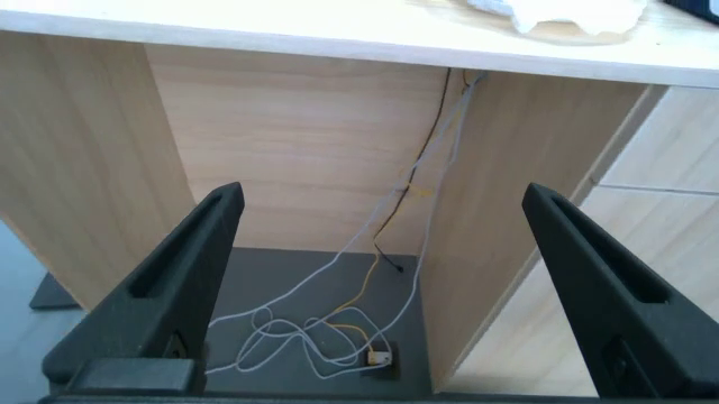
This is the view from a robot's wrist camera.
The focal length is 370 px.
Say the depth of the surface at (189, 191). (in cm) 110.9 centimetres
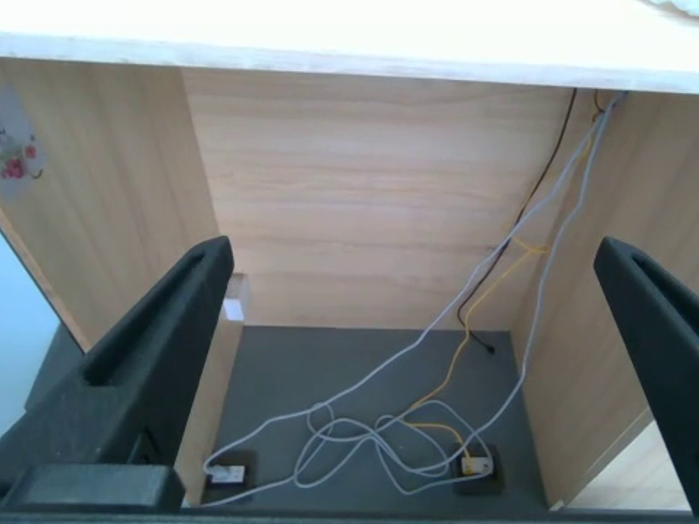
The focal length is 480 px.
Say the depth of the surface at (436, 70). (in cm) 27.6 centimetres
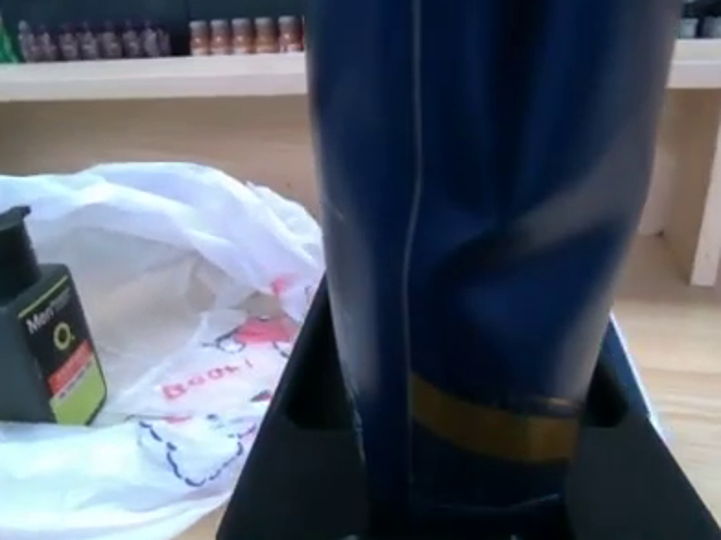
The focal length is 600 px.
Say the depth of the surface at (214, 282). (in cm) 48.7 centimetres
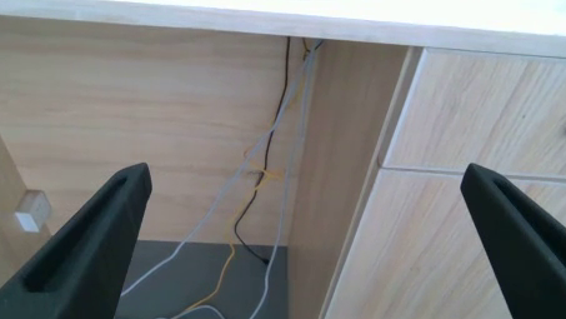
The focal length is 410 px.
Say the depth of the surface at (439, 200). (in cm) 39.6 centimetres
